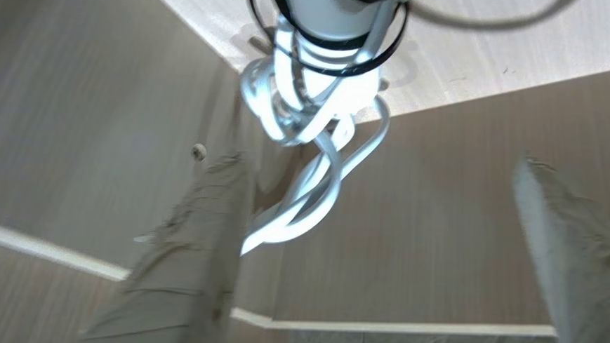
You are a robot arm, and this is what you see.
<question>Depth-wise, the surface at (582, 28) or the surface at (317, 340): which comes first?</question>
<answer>the surface at (582, 28)</answer>
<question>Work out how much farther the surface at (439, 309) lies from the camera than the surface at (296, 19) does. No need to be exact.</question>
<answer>approximately 42 millimetres</answer>
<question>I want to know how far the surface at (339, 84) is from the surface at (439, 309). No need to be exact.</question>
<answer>approximately 112 millimetres</answer>
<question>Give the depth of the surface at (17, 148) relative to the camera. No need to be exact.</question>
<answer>approximately 165 millimetres</answer>
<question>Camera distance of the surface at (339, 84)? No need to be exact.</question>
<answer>approximately 179 millimetres</answer>
